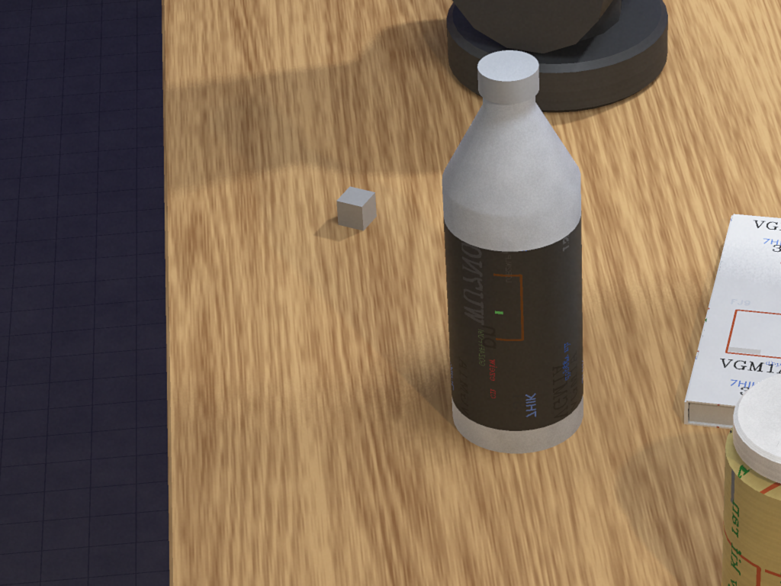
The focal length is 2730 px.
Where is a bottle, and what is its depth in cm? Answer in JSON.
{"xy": [513, 268], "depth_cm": 136.2}
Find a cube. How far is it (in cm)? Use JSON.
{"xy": [356, 208], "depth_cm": 160.2}
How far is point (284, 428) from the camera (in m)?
1.456
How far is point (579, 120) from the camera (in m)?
1.700
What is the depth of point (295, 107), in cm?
173.0
